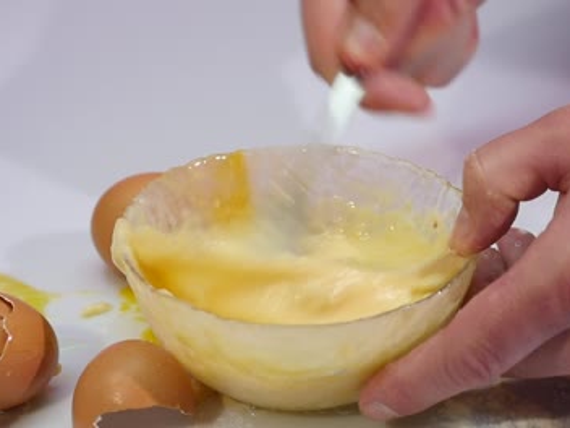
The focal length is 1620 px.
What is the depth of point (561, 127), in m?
0.57
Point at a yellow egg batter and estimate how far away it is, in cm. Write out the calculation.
Pixel: (295, 261)
Edge pixels: (133, 252), (460, 268)
Size in the image = √((460 − 133)² + (268 − 252)²) = 327 px
Physical size ≈ 12.4 cm
Depth = focal length × physical size ÷ size in the image = 1620 × 12.4 ÷ 327 = 61.4 cm
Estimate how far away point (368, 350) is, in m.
0.56
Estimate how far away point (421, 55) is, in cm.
63.8
